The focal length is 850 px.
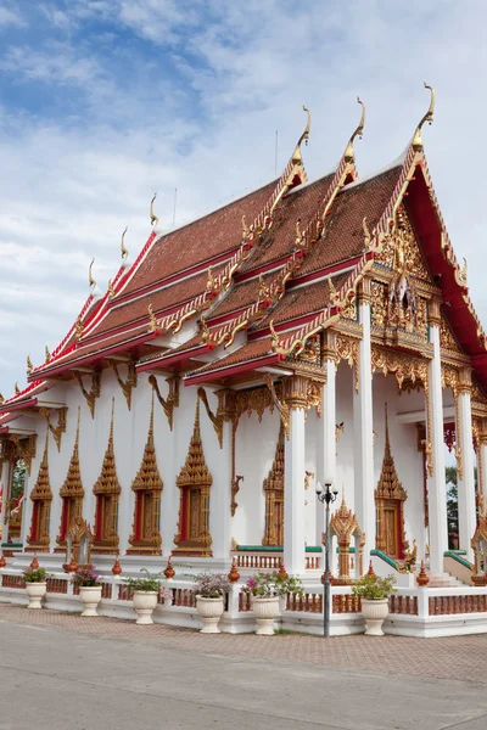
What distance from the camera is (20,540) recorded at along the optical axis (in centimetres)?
2455

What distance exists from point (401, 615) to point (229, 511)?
398 centimetres

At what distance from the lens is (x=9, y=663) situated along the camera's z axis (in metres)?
8.45

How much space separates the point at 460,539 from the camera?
650 inches

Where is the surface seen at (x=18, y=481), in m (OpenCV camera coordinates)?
(-11.26, 5.83, 42.66)

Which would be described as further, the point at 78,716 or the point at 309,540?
the point at 309,540

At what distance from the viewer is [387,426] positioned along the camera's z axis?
18.5 metres

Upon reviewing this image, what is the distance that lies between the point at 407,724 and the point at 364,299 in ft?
32.6

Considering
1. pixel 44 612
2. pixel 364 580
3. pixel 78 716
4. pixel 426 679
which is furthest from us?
pixel 44 612

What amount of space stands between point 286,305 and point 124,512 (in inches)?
216

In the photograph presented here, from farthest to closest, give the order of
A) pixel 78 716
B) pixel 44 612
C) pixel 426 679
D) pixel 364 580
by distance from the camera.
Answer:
pixel 44 612 > pixel 364 580 > pixel 426 679 > pixel 78 716

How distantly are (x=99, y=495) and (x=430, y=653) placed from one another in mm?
9785

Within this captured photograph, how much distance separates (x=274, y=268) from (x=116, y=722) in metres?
11.8

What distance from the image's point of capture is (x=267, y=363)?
13.0 meters

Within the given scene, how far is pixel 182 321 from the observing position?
16172 millimetres

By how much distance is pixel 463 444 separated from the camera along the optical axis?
55.3ft

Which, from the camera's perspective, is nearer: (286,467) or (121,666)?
(121,666)

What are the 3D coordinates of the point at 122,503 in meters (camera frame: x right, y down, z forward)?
(-2.48, 2.82, 17.39)

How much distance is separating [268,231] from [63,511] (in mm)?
7744

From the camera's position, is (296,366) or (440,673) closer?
(440,673)

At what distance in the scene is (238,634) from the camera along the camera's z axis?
461 inches

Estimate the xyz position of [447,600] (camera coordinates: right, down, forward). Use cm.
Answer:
(290, 335, 1211)

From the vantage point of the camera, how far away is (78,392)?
766 inches
